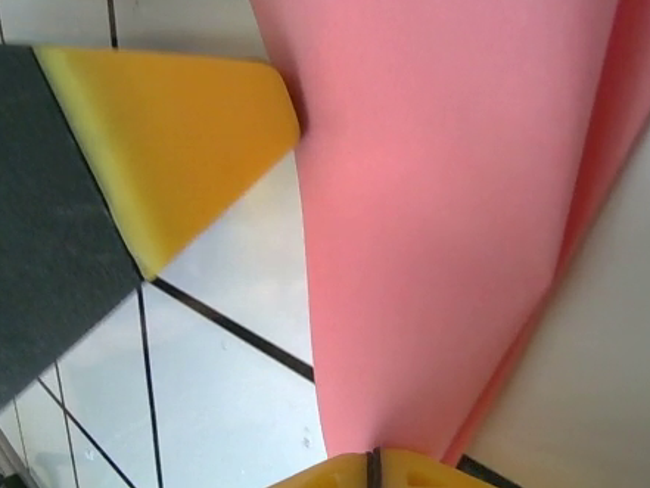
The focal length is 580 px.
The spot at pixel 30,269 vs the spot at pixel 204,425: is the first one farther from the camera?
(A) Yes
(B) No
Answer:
B
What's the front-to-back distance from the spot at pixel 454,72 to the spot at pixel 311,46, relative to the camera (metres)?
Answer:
0.021 m
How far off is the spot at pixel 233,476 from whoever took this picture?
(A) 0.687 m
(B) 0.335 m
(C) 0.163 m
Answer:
C
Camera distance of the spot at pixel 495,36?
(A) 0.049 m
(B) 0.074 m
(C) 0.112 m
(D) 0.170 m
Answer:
B
